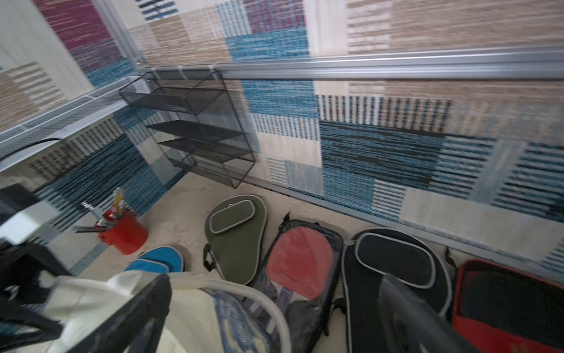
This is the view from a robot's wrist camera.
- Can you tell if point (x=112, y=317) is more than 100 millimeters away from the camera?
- No.
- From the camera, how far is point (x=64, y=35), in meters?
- 0.555 meters.
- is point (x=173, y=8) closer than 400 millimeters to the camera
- No.
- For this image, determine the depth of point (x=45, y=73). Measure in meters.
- 0.542 meters.
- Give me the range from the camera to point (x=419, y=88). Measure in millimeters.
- 369 millimeters.
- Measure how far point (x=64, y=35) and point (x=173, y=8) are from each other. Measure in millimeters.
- 338 millimeters.
